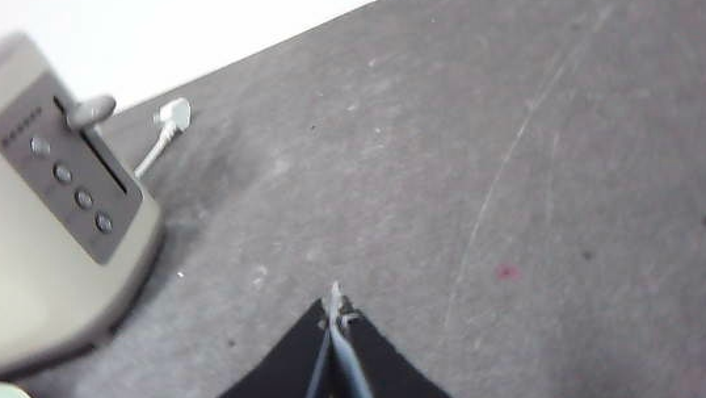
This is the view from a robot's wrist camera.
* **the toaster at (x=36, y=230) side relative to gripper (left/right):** left
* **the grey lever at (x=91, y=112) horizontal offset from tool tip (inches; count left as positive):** +6
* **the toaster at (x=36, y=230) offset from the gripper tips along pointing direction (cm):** 22
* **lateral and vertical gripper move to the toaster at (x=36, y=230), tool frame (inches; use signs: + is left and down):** +7, +3
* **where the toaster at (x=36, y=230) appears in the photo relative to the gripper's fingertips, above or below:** above
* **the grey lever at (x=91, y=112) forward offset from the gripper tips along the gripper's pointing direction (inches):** 11
